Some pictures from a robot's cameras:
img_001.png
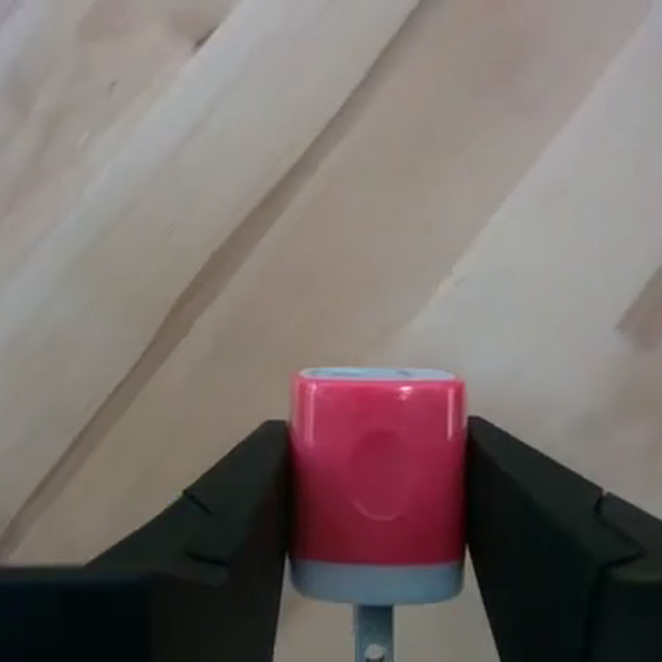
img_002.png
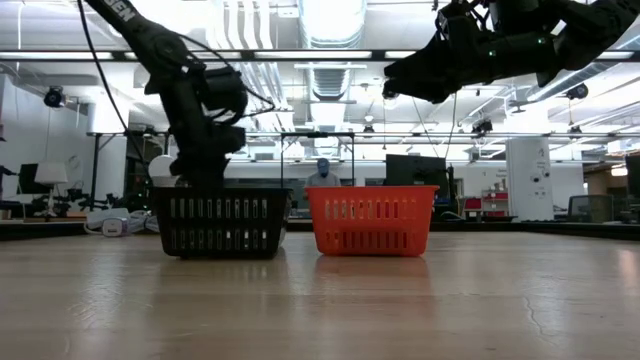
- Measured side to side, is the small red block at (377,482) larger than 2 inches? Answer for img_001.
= no
